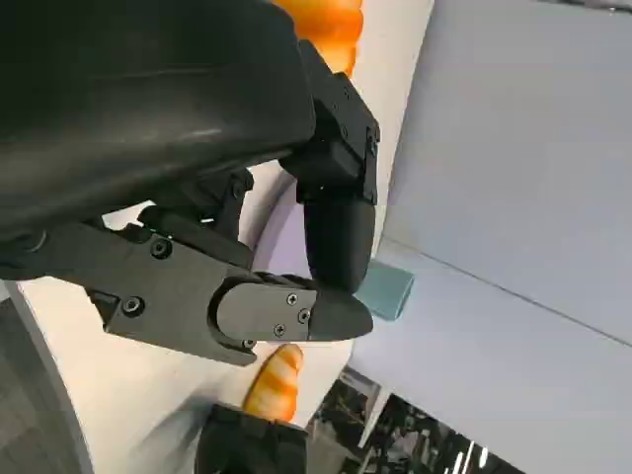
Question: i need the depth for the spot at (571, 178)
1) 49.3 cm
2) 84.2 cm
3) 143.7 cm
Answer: 1)

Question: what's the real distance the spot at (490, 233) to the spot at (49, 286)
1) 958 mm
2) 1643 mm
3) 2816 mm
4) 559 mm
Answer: 4)

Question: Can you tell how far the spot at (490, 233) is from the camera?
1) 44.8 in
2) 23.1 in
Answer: 2)

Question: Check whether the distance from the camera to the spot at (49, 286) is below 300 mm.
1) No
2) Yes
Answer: 2)

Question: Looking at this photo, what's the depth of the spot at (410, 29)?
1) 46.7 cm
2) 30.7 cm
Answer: 1)

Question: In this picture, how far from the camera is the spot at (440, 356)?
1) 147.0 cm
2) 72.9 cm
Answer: 2)

